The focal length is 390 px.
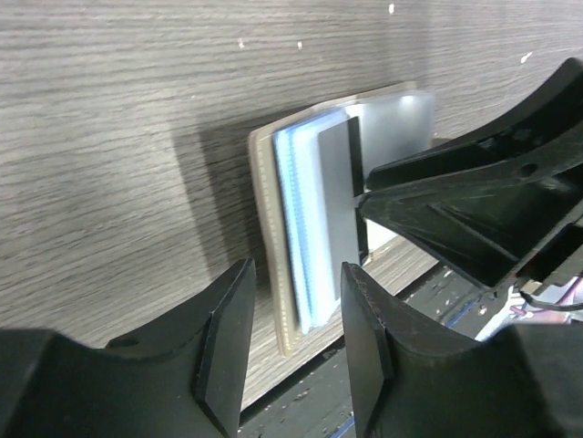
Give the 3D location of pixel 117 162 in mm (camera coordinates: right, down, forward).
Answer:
(-63, -20, 143)

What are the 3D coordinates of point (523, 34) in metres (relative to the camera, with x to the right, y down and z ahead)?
(0.224, -0.178, 0.370)

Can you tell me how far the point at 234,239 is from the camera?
183 millimetres

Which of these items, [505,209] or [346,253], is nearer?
[505,209]

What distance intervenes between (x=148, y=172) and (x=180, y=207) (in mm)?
19

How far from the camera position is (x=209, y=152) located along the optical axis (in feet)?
0.55

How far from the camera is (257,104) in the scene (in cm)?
18.0

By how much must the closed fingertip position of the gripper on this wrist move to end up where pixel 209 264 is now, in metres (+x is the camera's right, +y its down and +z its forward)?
(-0.038, 0.001, 0.027)

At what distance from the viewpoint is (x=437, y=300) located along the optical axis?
336mm

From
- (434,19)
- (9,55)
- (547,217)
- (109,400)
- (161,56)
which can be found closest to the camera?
(109,400)

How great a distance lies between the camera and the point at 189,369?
6.4 centimetres

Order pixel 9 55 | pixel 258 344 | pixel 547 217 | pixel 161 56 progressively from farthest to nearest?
1. pixel 258 344
2. pixel 547 217
3. pixel 161 56
4. pixel 9 55

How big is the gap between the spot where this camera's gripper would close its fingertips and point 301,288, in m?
0.04

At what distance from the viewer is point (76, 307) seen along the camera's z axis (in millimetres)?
142

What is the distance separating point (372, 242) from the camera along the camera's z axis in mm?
235

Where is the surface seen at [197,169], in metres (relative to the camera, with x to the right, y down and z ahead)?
(-0.039, -0.021, 0.164)

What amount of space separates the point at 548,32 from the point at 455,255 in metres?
0.36

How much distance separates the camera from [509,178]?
0.17 meters

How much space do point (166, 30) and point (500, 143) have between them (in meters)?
0.17

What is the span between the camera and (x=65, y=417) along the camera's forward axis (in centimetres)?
3.7

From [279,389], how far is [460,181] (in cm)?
14.8

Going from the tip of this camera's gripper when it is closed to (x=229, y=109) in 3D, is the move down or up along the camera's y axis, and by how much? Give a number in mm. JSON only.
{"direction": "up", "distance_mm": 65}

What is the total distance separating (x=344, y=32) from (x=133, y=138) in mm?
128

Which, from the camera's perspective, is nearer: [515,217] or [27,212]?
[27,212]

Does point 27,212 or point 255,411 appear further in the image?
point 255,411

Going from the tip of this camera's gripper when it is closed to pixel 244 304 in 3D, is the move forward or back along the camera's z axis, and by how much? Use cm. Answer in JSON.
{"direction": "back", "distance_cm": 3.0}

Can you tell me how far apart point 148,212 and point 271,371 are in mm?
114
